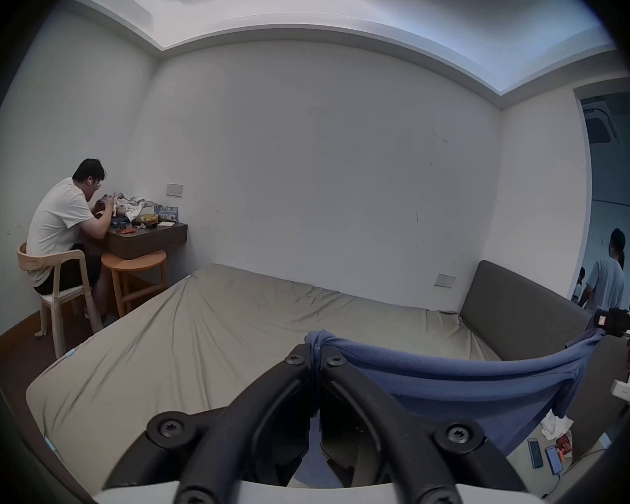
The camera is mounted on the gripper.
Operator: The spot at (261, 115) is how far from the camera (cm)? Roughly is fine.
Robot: about 117 centimetres
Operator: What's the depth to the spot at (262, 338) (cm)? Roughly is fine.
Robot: about 78 centimetres
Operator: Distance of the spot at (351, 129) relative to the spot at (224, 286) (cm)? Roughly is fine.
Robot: about 126 centimetres
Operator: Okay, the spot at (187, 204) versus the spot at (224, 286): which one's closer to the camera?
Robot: the spot at (224, 286)
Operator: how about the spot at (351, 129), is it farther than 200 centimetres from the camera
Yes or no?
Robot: no
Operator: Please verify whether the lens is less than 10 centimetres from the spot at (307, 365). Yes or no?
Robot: yes
